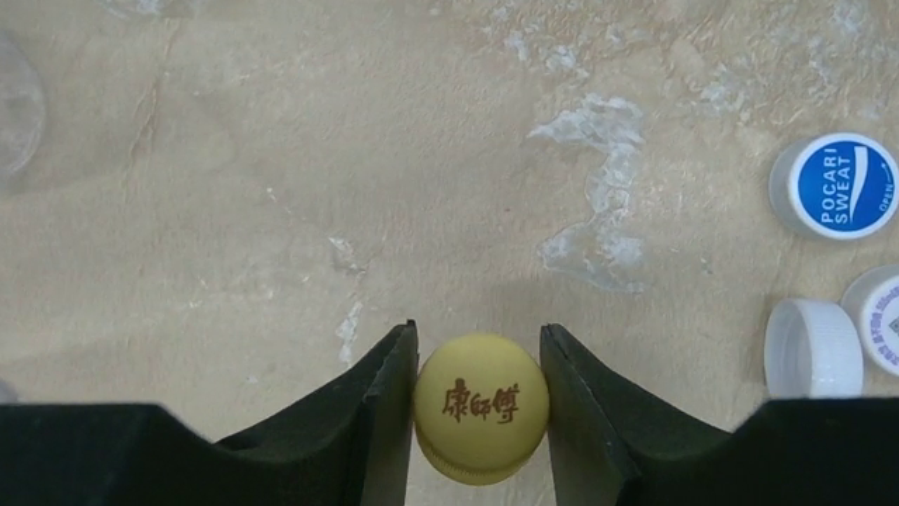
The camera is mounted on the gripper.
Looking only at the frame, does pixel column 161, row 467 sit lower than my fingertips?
yes
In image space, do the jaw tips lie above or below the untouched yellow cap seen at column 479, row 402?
above
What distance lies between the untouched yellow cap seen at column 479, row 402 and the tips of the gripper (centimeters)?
3.0 centimeters
